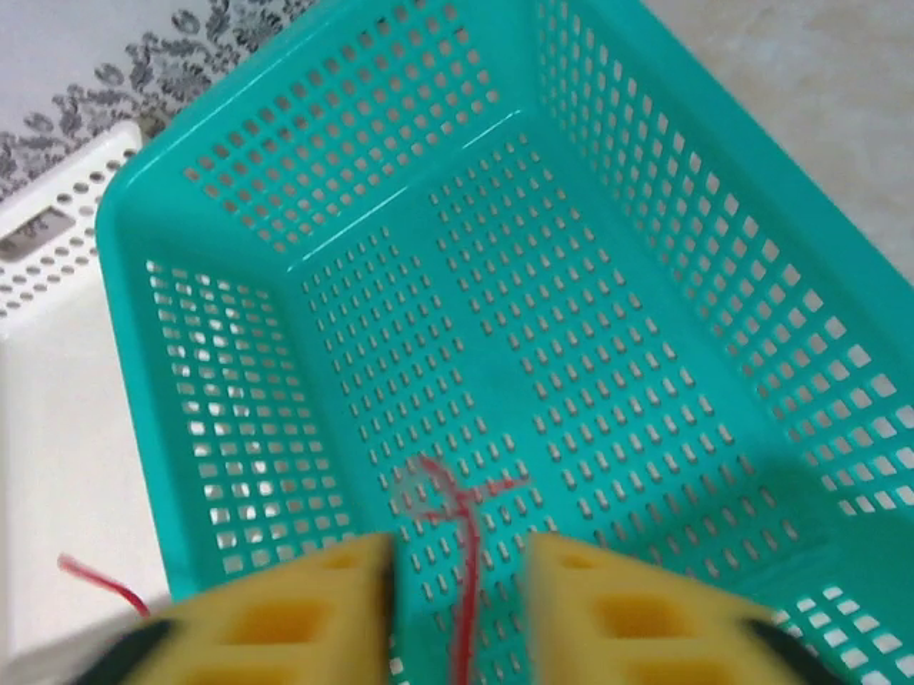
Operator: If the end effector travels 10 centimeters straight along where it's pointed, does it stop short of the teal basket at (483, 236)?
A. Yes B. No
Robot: A. Yes
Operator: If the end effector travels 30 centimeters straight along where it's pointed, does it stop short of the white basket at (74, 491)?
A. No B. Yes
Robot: A. No
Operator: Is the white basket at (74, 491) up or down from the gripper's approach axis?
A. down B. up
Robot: A. down
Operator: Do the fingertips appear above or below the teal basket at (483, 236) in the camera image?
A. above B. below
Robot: B. below
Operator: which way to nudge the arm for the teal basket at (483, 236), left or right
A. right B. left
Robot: A. right
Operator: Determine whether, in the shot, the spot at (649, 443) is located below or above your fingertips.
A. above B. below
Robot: A. above
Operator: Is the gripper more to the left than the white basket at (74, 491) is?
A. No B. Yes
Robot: A. No
